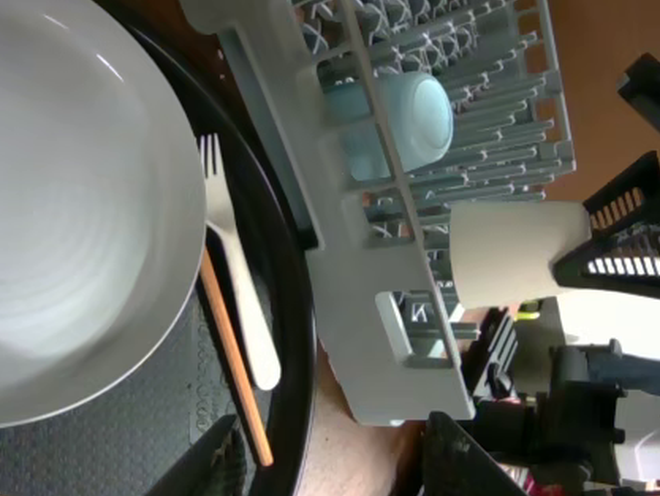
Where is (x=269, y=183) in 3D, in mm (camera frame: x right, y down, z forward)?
(-38, -41, 331)

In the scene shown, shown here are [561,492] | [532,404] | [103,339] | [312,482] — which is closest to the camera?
[103,339]

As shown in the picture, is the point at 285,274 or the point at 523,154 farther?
the point at 523,154

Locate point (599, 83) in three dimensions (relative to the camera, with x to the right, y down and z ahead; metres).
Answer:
(0.391, -0.239, 0.740)

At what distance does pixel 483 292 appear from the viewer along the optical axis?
0.337 m

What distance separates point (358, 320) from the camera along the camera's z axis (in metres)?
0.363

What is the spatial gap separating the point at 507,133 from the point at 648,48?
252mm

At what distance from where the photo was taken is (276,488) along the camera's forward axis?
1.050 ft

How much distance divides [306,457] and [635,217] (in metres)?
0.249

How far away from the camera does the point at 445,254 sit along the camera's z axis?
0.342 m

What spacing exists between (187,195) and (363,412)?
0.758 feet

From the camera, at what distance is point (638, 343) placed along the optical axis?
8.821ft

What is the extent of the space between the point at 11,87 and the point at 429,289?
9.55 inches

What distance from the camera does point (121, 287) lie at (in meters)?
0.257

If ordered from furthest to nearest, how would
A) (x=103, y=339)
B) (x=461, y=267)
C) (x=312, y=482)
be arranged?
(x=312, y=482), (x=461, y=267), (x=103, y=339)

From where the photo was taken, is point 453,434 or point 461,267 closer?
point 453,434

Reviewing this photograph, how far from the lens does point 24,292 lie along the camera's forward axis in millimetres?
223

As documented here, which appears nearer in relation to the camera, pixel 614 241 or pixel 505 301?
pixel 614 241

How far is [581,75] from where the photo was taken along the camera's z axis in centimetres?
74.7

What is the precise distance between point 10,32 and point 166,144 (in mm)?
82

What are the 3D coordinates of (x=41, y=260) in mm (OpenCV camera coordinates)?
(-128, 6, 230)

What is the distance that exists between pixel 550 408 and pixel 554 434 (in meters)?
0.031

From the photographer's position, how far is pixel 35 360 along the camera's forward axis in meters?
0.222
